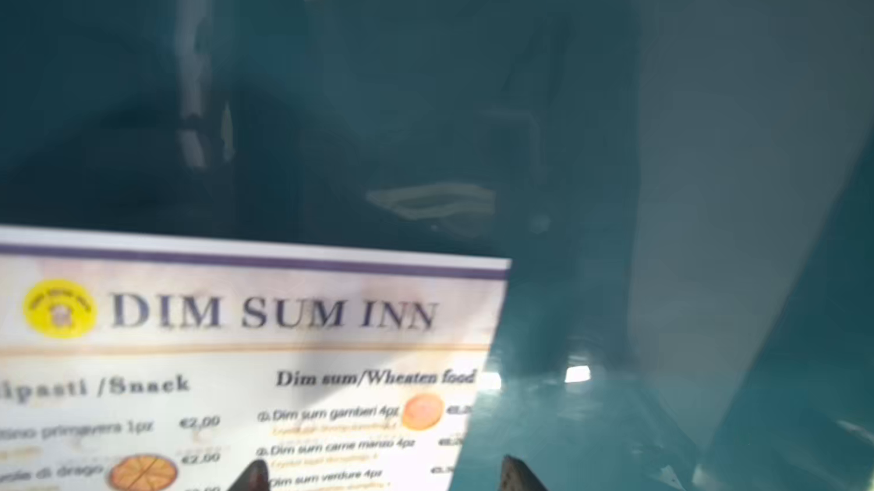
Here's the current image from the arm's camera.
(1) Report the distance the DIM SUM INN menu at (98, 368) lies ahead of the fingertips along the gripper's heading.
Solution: ~0.013m
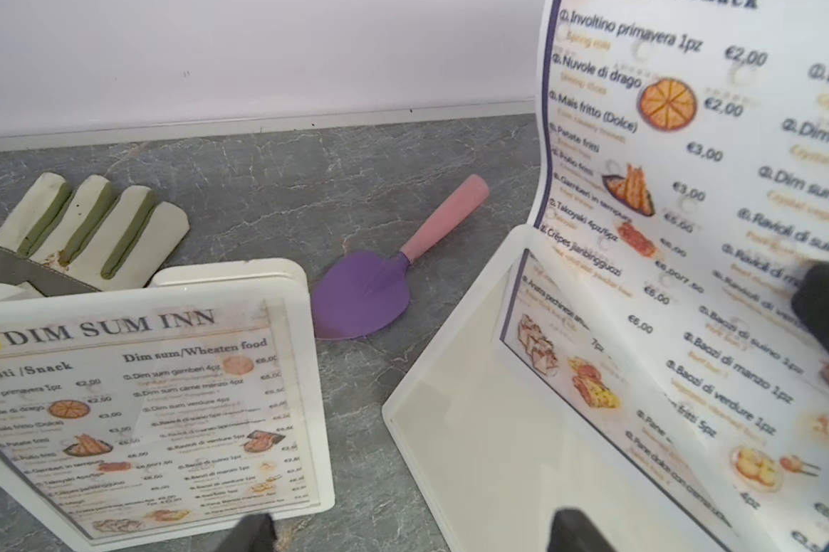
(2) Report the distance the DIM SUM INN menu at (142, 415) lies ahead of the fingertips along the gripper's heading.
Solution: ~0.115m
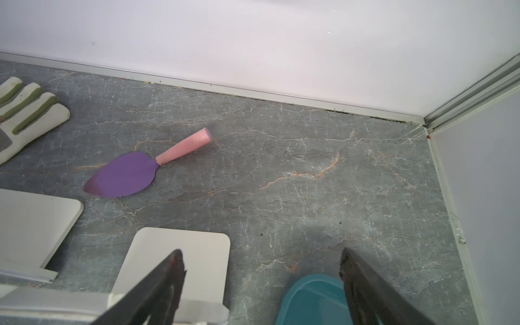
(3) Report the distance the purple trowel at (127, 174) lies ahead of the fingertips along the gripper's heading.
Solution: ~0.203m
